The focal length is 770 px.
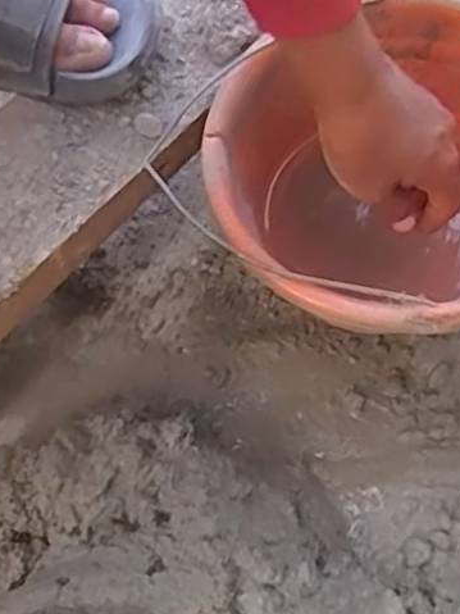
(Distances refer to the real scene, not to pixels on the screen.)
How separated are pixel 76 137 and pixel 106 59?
0.052m

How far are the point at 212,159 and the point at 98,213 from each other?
0.078 meters

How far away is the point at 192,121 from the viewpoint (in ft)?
1.625

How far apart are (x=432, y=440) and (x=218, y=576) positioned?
0.185m

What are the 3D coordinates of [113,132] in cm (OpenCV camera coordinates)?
(-7.4, -11.1, 48.5)

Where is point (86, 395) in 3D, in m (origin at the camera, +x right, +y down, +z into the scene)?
(-0.109, 0.067, 0.590)

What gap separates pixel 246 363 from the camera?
0.589 m

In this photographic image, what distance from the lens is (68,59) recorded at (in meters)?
0.470

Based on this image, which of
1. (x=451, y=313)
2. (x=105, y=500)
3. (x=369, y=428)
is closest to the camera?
(x=451, y=313)

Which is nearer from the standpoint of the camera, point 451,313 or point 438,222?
point 451,313

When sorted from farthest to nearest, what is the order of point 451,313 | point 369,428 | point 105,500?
point 369,428 → point 105,500 → point 451,313

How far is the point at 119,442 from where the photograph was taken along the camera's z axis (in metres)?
0.520

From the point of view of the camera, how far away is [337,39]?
381 millimetres

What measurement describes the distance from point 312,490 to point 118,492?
0.133 meters

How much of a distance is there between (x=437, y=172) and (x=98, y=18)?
234mm

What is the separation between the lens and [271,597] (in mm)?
466

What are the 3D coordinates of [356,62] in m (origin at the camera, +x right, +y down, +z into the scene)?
(0.066, -0.127, 0.395)

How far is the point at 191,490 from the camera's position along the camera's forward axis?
1.644ft

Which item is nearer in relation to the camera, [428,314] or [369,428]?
[428,314]

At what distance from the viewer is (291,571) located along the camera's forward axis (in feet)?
1.574

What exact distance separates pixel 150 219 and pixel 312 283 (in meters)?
0.234

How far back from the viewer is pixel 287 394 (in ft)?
1.894

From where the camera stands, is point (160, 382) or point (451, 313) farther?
point (160, 382)
